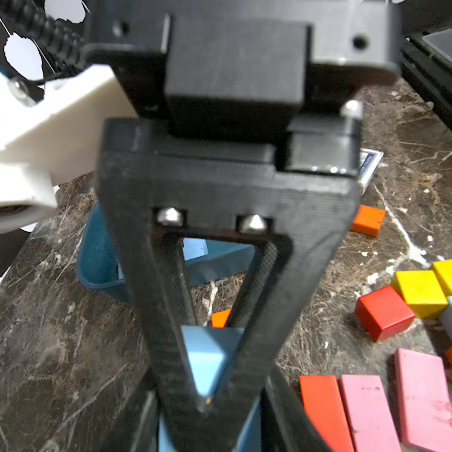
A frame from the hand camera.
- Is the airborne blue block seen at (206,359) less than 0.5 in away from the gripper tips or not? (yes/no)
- No.
